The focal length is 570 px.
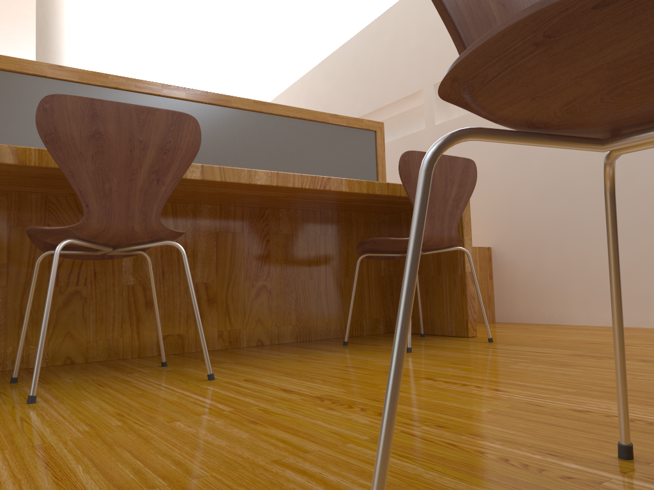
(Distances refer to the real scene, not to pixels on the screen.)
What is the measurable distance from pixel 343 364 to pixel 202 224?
86cm

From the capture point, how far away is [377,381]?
1333mm

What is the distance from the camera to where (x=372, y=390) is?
122 cm

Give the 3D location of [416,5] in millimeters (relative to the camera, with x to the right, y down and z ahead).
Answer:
(580, -1562, 3688)

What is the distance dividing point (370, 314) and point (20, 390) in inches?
60.4

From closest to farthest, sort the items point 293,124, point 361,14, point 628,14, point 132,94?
1. point 628,14
2. point 132,94
3. point 293,124
4. point 361,14

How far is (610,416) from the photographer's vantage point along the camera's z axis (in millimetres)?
916

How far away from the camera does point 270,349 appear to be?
6.89ft

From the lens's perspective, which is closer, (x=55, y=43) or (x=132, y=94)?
(x=132, y=94)

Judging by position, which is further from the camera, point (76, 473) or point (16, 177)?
point (16, 177)

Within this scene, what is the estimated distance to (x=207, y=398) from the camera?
1192 millimetres

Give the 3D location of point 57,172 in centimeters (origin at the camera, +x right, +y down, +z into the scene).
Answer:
(-72, -19, 152)

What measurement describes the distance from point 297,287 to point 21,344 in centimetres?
112

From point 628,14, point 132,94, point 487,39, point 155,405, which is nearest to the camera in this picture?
point 628,14

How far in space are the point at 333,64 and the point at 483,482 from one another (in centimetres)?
418

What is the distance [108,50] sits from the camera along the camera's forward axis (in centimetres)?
685

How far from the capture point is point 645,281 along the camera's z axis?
8.09ft

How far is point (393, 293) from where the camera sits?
2.67 m

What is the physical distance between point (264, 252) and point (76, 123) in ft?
3.60

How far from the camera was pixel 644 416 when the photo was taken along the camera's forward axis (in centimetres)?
91

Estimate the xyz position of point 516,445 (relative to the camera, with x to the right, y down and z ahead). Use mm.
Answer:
(259, 274, 774)

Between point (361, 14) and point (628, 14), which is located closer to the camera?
point (628, 14)

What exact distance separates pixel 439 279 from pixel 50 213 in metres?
1.53
